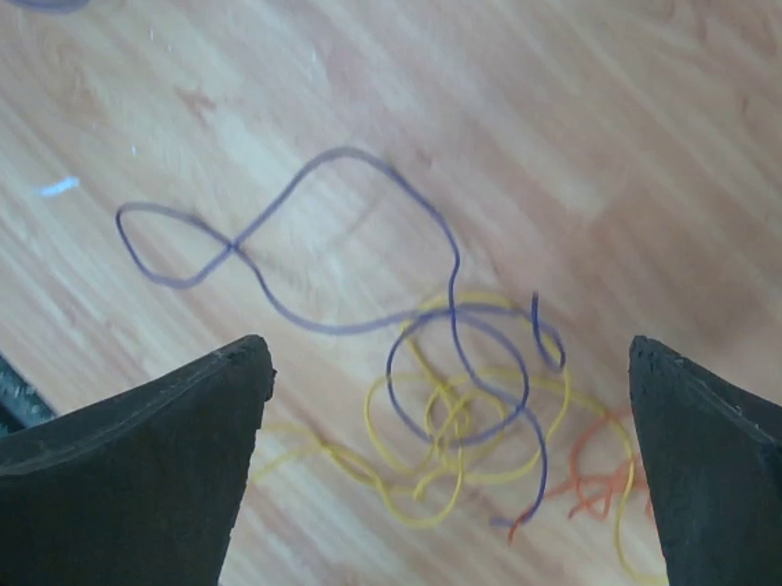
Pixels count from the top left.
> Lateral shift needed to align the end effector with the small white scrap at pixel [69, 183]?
It's 19.6 cm to the left.
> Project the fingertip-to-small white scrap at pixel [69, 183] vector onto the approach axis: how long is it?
Around 14.7 cm forward.
